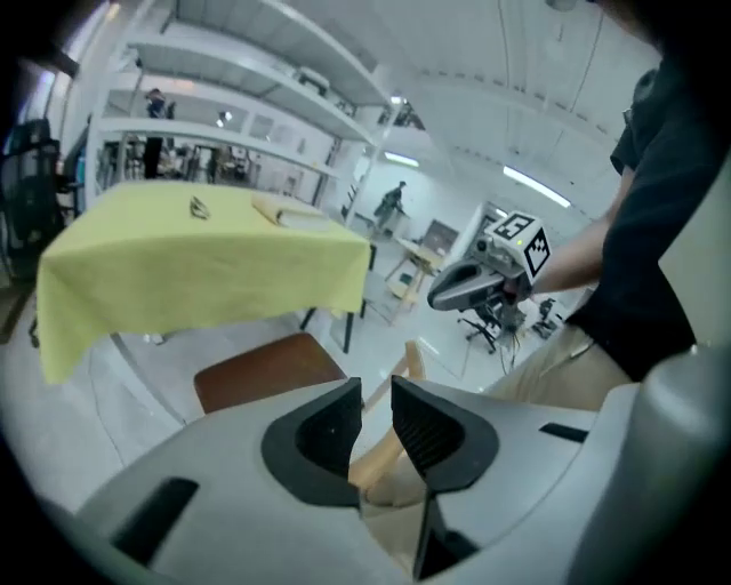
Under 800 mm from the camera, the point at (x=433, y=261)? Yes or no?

no

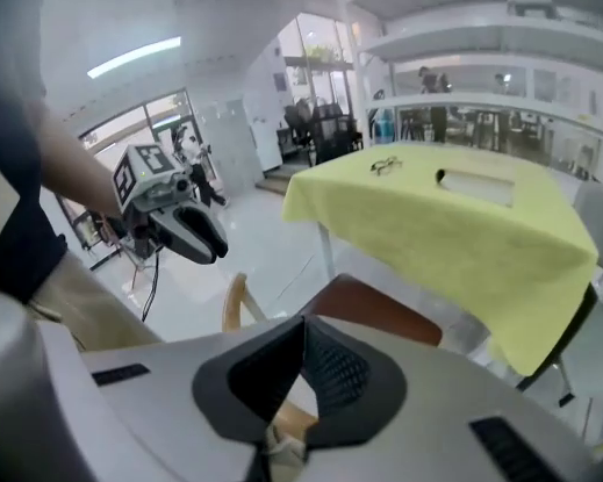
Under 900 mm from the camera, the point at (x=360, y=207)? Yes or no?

yes

